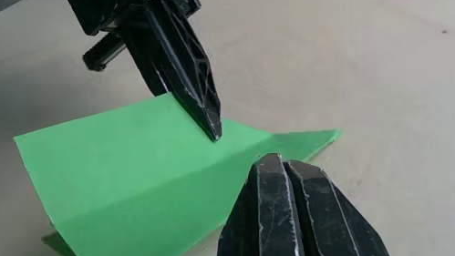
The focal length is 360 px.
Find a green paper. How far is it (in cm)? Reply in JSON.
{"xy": [133, 184], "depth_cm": 14.5}
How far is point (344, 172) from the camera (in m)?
0.182
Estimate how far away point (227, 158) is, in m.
0.181
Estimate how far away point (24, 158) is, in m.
0.123
